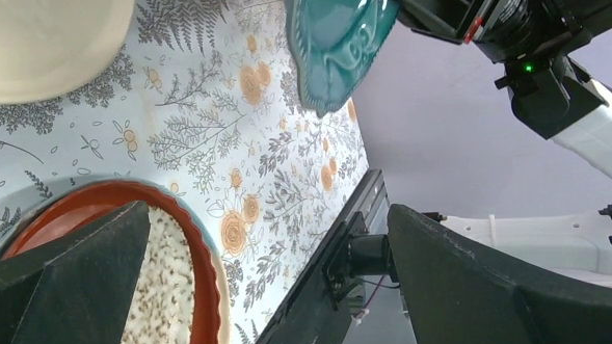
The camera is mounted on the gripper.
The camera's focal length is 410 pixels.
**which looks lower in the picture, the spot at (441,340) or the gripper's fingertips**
The spot at (441,340)

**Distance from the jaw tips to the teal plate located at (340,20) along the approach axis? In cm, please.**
Approximately 13.2 centimetres

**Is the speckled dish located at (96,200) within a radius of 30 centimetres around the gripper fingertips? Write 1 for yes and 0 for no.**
1

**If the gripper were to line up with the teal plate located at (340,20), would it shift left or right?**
Right

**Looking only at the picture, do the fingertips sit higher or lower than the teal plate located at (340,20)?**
Lower

